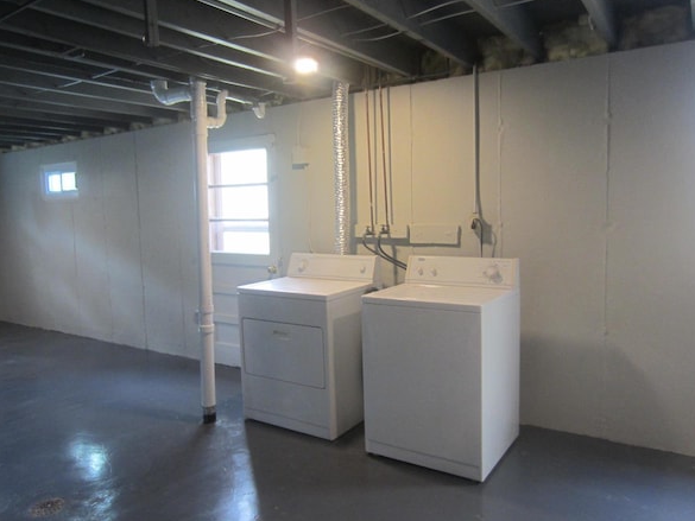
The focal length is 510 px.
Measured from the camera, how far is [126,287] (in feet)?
16.8

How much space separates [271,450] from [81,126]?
12.5ft

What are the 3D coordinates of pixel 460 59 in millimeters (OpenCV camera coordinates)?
(666, -1186, 3006)

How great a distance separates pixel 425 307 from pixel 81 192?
14.7 feet

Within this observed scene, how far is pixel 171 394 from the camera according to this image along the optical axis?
376cm

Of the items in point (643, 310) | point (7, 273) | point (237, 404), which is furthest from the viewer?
point (7, 273)

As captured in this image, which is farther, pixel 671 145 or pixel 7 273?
pixel 7 273

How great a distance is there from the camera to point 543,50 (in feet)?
9.72

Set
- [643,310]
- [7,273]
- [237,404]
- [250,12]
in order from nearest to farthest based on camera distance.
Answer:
[250,12], [643,310], [237,404], [7,273]

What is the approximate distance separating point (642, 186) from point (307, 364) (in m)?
2.05

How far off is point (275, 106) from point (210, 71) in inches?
34.9

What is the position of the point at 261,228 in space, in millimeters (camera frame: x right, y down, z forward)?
(-707, -265, 4183)

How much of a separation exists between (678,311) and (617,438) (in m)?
0.79

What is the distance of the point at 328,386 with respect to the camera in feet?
9.54

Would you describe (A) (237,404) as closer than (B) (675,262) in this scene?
No

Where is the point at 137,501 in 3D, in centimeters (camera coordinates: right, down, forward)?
(-99, 113, 238)

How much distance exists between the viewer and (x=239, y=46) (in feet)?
8.61

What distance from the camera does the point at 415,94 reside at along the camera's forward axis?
330 centimetres

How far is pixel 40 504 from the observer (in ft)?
7.77

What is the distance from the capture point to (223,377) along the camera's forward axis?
13.6 ft

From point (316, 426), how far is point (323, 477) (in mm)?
446

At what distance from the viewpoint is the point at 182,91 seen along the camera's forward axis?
3239 millimetres

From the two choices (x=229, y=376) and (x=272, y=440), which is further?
(x=229, y=376)
